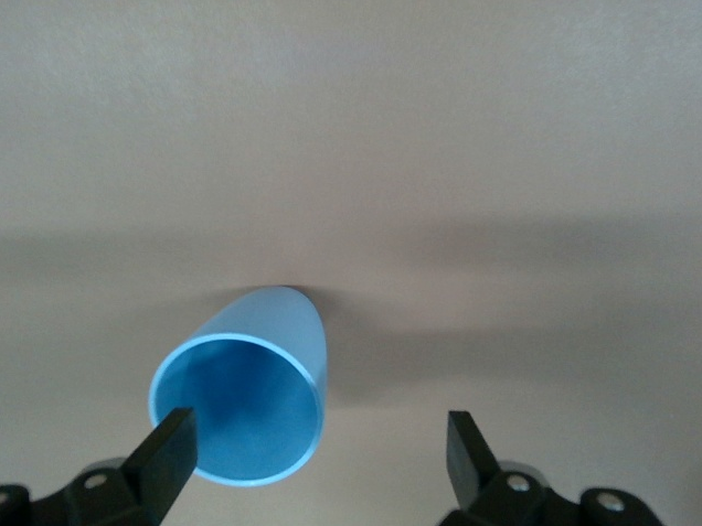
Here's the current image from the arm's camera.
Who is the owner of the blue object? The owner of the blue object cannot be determined from the photo.
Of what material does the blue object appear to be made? Apparently plastic
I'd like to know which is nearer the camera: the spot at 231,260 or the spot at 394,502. The spot at 231,260.
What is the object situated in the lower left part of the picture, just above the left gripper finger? A blue cup
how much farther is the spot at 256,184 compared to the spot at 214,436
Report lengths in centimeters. By about 5.2 cm.
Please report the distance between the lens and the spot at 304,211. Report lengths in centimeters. It's 27.1 cm away.
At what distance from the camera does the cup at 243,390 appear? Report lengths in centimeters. The cup at 243,390 sits about 25.3 cm away.
